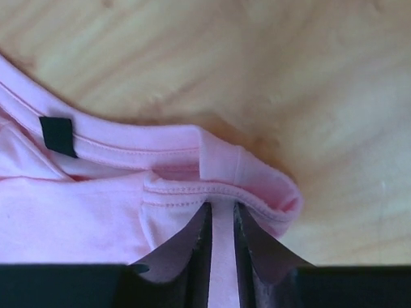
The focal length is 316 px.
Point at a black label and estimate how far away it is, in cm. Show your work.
Position in the image: (57, 135)
Edges: (54, 117), (61, 153)
Size in the image = √((61 − 54)² + (153 − 117)²) = 37 px
Physical size ≈ 1.9 cm
Distance = focal length × physical size ÷ size in the image = 316 × 1.9 ÷ 37 = 16.2 cm
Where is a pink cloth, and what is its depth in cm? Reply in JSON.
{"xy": [222, 221], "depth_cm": 15.3}
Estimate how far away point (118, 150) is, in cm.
15.3
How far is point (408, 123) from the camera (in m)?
0.123
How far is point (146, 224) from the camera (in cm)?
16.0
